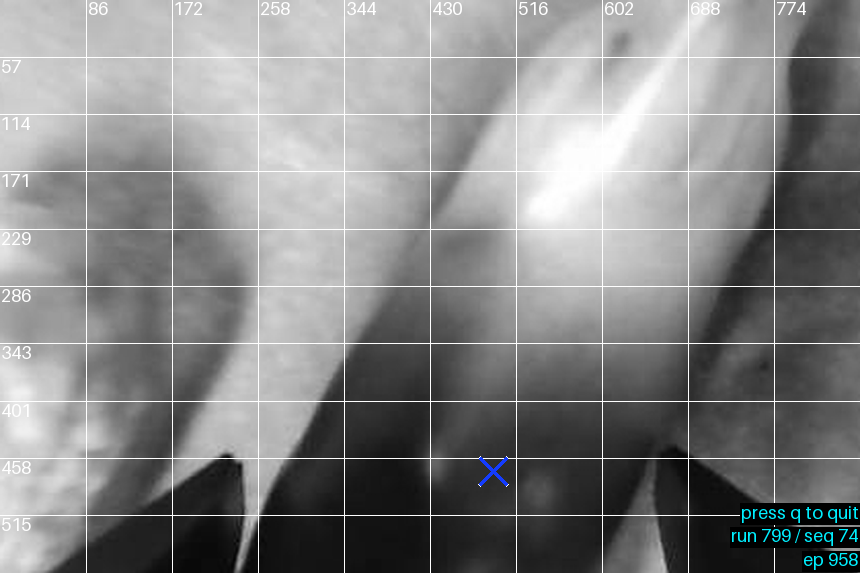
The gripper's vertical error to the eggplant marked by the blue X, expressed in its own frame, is 1.8 cm up.
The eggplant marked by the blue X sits 9.5 cm from the camera.
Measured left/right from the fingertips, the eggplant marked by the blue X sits 0.4 cm right.
